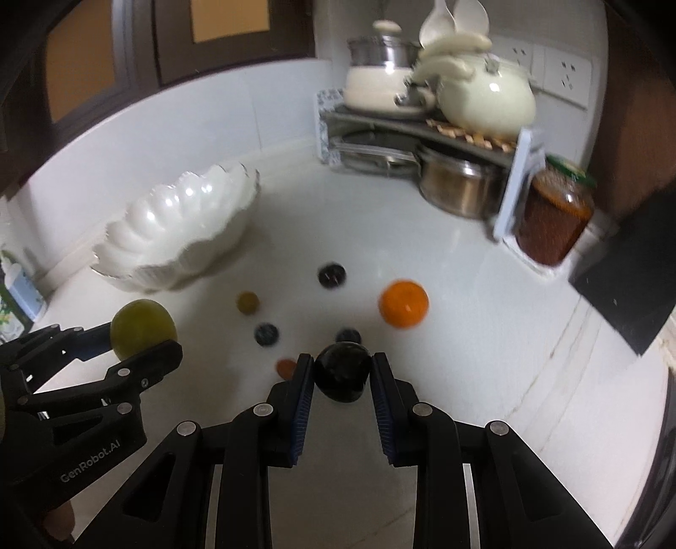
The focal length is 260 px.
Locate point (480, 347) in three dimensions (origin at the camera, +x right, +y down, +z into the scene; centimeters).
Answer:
(13.1, 5.4, 21.8)

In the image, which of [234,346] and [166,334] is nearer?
[166,334]

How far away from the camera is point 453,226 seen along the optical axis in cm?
35.4

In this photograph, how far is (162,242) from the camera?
346 mm

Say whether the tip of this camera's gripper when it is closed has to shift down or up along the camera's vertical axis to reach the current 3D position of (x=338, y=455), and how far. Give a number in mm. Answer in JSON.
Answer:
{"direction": "down", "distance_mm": 84}

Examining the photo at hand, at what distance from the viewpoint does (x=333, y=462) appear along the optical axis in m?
0.159

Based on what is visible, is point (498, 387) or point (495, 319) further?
point (495, 319)

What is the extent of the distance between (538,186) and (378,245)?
0.232 metres

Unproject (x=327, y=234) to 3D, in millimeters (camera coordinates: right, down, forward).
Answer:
(-20, -75, 344)

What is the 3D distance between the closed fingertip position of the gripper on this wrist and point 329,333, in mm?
109

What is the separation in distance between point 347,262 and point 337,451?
0.204 m

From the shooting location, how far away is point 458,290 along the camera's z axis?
0.878 feet

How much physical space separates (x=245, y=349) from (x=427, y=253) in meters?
0.238

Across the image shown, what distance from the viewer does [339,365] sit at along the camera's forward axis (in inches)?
4.46

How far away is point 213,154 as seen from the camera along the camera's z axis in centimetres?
42.4

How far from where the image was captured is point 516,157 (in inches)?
8.61

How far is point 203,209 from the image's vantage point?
39.6cm

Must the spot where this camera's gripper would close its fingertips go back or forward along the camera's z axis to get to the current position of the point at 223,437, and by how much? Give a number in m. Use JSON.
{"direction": "back", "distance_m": 0.064}

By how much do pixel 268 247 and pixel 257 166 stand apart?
0.273 metres

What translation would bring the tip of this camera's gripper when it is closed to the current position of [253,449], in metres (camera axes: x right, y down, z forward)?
(-0.025, 0.006, -0.072)

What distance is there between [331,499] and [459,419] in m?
0.116

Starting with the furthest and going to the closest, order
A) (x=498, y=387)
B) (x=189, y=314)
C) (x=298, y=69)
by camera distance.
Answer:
(x=298, y=69), (x=189, y=314), (x=498, y=387)

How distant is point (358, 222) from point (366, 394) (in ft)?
0.798

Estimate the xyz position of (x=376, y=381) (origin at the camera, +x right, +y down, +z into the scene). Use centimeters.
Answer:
(1.4, 3.6, 9.9)

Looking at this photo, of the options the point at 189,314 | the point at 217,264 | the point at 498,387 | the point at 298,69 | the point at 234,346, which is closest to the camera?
the point at 498,387

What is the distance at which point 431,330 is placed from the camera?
9.28 inches

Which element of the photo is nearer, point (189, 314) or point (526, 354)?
point (526, 354)
